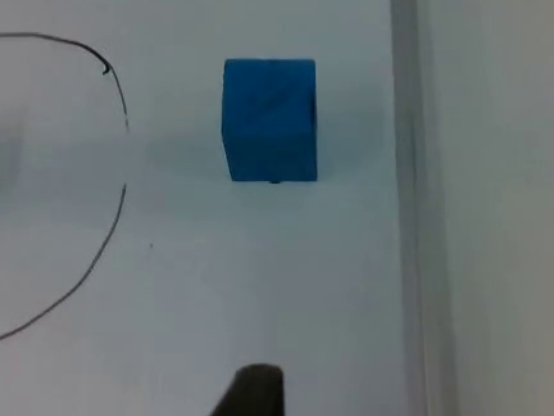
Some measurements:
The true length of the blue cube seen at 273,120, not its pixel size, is 6.8 centimetres.
